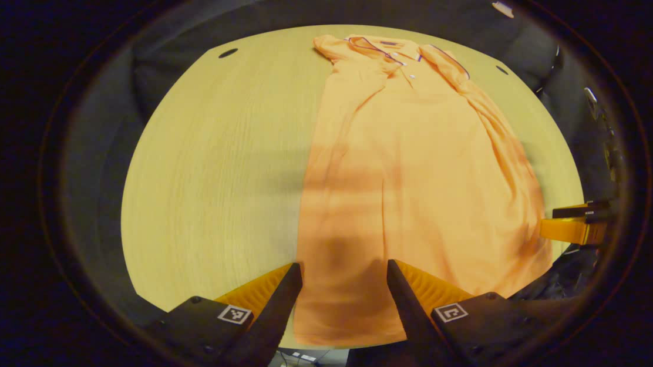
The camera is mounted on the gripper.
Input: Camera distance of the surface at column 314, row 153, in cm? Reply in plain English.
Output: The range from the camera to the surface at column 314, row 153 is 20.0 centimetres.
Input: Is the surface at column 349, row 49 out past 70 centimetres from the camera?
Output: no
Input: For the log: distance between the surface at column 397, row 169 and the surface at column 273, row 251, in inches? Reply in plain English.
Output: A string stretched from the surface at column 397, row 169 to the surface at column 273, row 251 would measure 6.2 inches.
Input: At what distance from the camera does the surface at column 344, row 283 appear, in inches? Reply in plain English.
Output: Measured from the camera, the surface at column 344, row 283 is 5.8 inches away.
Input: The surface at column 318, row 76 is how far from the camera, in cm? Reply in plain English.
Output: The z-distance from the camera to the surface at column 318, row 76 is 26.6 centimetres.
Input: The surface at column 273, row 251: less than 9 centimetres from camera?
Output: no
